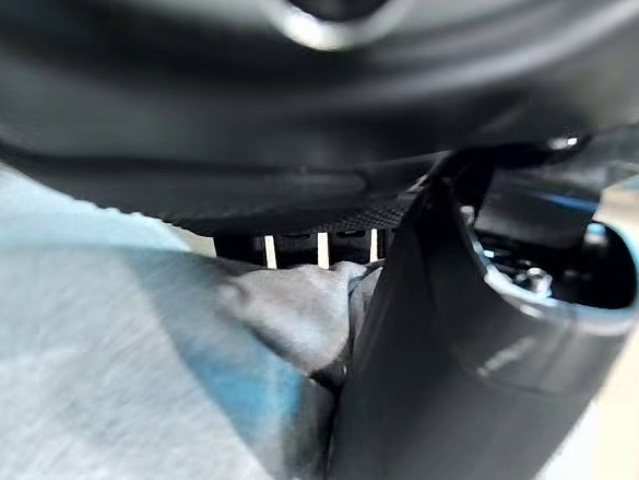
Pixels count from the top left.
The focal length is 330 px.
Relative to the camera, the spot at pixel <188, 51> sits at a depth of 5 centimetres.
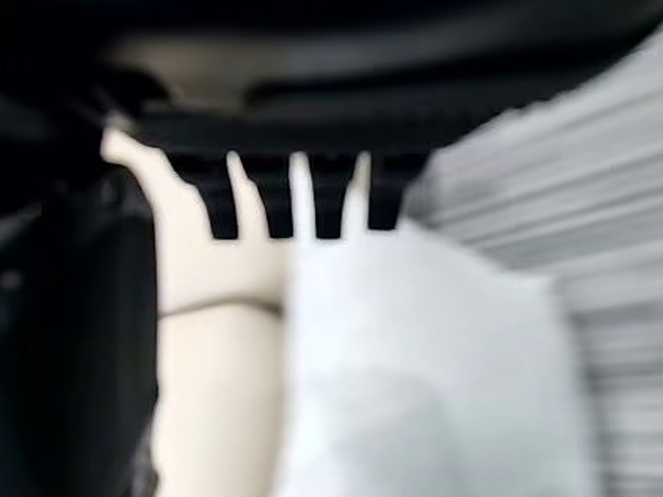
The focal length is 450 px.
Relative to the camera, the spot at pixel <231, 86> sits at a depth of 6 centimetres.
